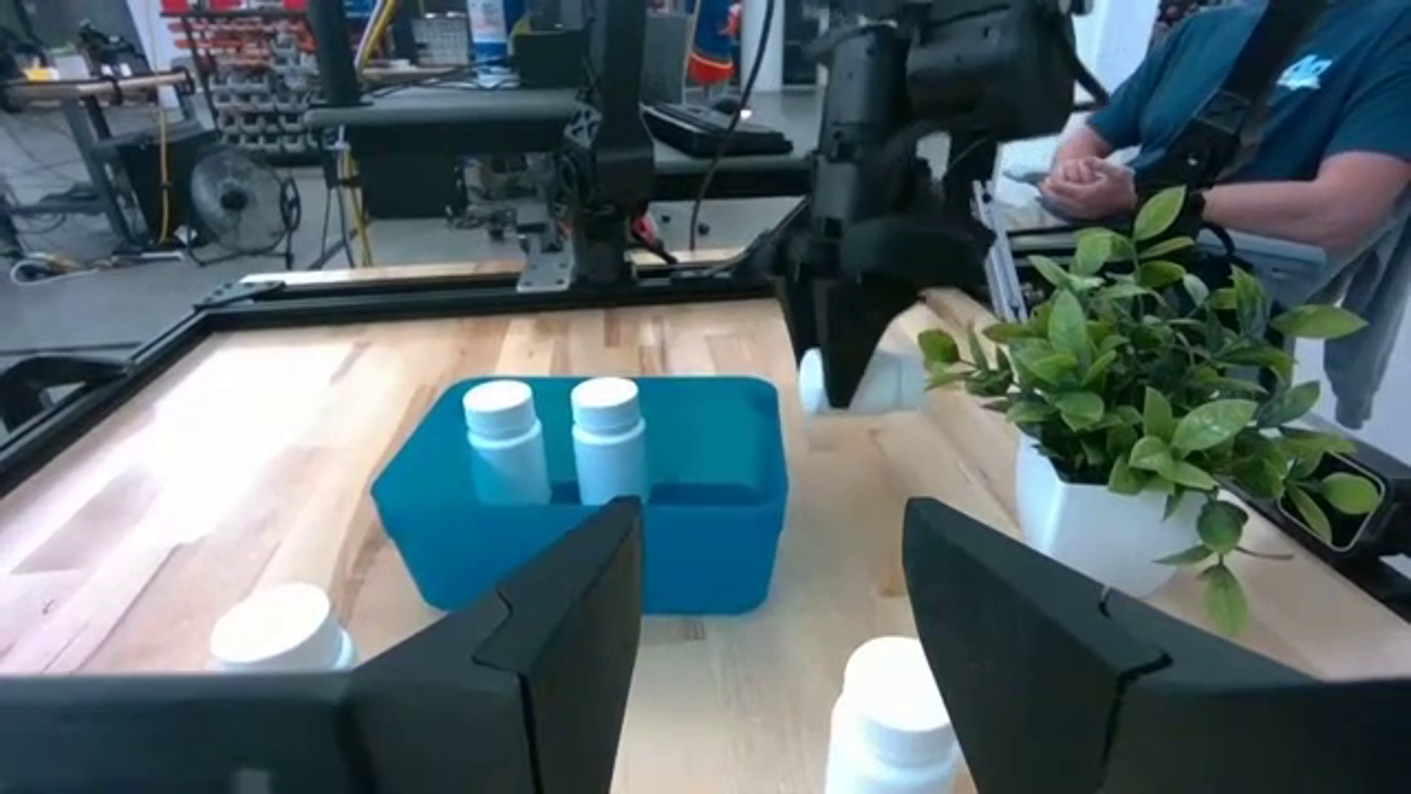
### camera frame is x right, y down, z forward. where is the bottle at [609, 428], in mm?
-53, 13, 375

